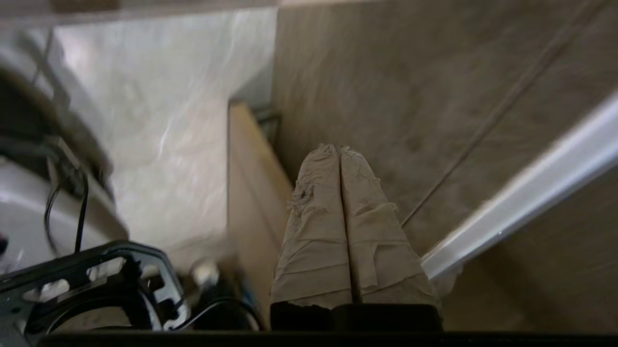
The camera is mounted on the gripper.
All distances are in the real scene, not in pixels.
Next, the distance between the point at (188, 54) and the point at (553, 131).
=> 66.9 cm
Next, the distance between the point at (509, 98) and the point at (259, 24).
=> 57.1 cm
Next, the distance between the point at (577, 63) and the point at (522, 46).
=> 4.9 cm
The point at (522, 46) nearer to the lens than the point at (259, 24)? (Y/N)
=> Y
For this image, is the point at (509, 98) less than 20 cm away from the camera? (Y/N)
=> N
